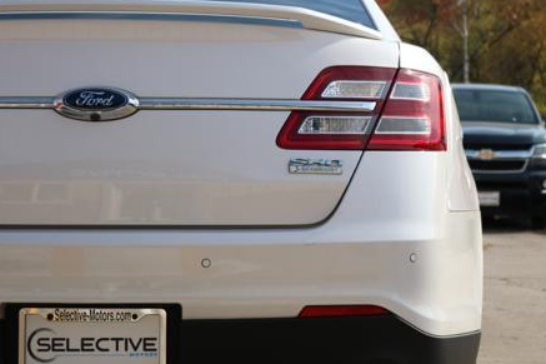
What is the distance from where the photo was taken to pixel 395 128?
5.27 meters

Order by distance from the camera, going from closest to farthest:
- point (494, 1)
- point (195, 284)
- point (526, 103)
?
point (195, 284), point (526, 103), point (494, 1)

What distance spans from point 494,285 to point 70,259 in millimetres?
9307

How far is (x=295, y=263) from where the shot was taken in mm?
5083

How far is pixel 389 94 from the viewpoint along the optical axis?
5306mm

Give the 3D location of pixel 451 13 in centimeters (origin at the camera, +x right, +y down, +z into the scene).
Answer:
(619, -585, 6865)

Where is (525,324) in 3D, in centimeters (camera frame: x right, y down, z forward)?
(145, 82, 1135)

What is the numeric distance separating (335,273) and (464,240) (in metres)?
0.56

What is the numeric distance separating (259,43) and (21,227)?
0.79 meters

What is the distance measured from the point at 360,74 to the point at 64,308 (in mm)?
999

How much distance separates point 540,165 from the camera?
72.0 ft

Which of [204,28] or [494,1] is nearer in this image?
[204,28]

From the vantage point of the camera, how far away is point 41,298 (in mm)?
5030

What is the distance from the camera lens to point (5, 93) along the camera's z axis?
16.9 ft

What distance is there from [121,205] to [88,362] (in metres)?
0.41

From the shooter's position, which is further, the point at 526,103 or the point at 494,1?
the point at 494,1

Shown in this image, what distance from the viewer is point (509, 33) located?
76.8 metres

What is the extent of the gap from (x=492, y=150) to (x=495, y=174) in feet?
0.96

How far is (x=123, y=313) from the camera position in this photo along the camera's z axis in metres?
5.07

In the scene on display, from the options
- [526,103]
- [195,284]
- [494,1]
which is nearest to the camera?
[195,284]

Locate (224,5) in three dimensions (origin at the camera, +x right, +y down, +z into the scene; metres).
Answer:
(-0.13, -0.47, 5.25)

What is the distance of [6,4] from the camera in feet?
17.0
